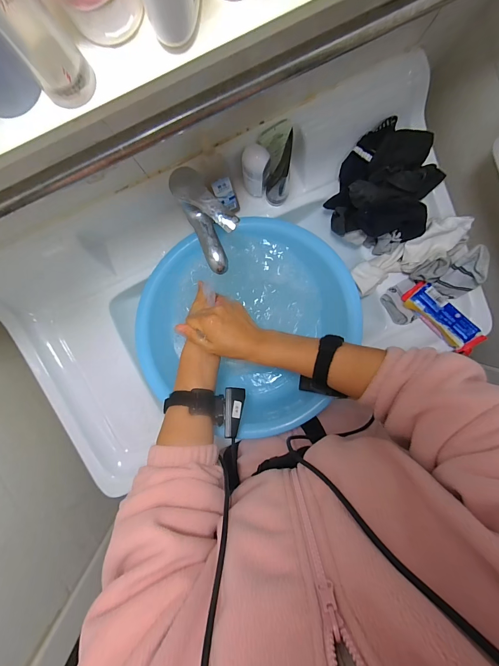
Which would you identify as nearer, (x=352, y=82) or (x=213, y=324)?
(x=213, y=324)

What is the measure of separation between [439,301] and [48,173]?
0.58 metres

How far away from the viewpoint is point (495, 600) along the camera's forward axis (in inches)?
6.54

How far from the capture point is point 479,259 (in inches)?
18.36

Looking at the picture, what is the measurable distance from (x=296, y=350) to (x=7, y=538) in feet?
1.81

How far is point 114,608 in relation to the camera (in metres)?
0.23

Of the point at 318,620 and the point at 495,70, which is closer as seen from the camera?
the point at 318,620

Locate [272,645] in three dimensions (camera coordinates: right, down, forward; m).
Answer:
(0.014, 0.185, 0.176)

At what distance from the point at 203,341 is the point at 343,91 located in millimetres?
440

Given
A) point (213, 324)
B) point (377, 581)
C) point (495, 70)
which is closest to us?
point (377, 581)

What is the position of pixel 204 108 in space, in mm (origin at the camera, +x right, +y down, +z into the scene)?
(-36, -181, 242)

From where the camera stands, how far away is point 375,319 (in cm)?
60.1

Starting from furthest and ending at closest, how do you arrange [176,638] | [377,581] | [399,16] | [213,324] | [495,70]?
[495,70] > [213,324] > [399,16] > [176,638] > [377,581]

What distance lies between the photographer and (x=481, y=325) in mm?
545

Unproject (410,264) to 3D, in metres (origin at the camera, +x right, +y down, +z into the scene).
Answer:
(0.282, -0.120, 0.524)

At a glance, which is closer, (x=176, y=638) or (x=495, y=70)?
(x=176, y=638)

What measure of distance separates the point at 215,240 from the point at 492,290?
617 millimetres

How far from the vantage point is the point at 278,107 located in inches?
17.82

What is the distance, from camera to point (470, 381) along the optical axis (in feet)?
0.91

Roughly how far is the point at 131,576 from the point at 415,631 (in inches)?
8.44

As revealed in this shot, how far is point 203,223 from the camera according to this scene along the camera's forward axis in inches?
17.27

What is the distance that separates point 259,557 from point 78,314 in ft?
1.68

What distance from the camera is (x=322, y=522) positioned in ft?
0.80
